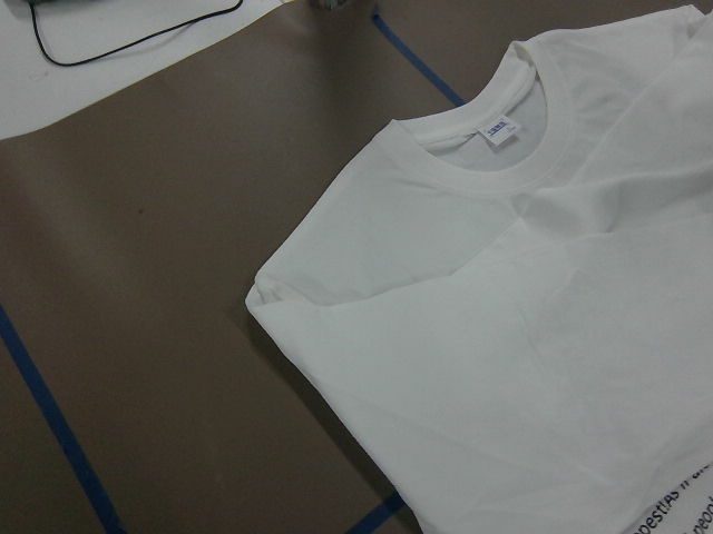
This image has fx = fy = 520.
Operator: Find the depth of pixel (344, 416). [cm] Reply in plain English.
Robot: Pixel (344, 416) appears at a camera distance of 34.9 cm.
Operator: How far off is pixel (298, 51) from whoever took this picture (cm)? Reply in plain English.
Robot: From the lens, pixel (298, 51) is about 47.5 cm away.
Operator: At what distance from the camera does pixel (345, 422) appear (cm)? Reply in plain English.
Robot: Pixel (345, 422) appears at a camera distance of 34.6 cm.
